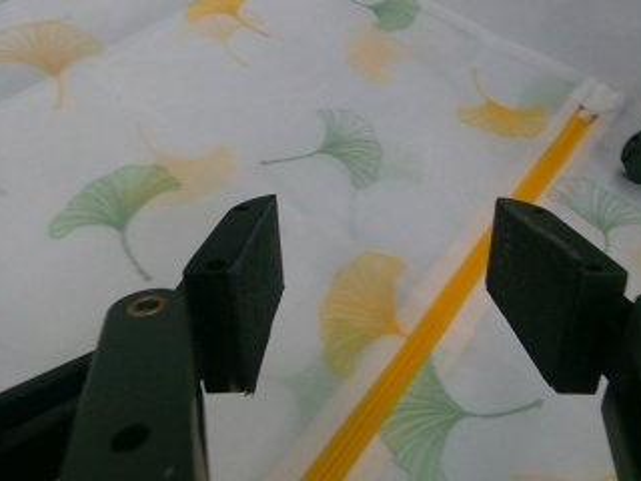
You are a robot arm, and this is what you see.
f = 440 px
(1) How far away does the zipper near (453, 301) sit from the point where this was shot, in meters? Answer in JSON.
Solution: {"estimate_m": 0.17}
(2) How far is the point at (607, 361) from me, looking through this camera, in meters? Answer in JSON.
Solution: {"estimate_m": 0.07}
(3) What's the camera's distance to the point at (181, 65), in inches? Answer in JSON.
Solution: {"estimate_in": 10}
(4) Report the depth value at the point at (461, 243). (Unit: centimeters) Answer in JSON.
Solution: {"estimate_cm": 18}
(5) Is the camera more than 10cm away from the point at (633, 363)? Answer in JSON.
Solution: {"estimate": false}
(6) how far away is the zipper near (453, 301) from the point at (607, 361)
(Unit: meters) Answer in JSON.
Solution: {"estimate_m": 0.10}
